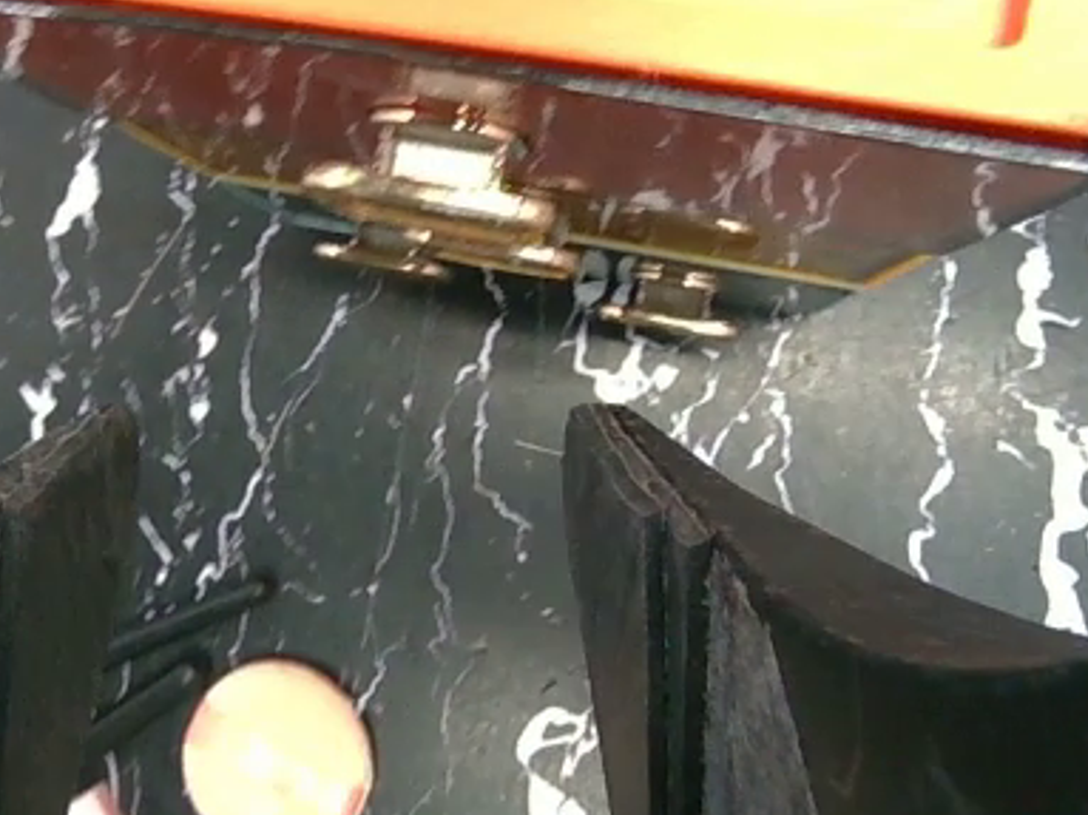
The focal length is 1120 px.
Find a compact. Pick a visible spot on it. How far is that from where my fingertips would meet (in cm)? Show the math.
Where the fingertips would meet: at (350, 426), depth ≈ 14.9 cm
Compact: at (274, 759), depth ≈ 33.7 cm
Ahead = object depth − fingertip depth = 33.7 − 14.9 = 18.8 cm
Right of the fingertips ≈ -3.3 cm
Down from the fingertips ≈ 12.2 cm
Distance = √(ahead² + right² + down²) = √(18.8² + (-3.3)² + 12.2²) = 22.7 cm
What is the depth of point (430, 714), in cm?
34.1
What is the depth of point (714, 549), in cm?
9.2
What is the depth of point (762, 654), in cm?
7.9
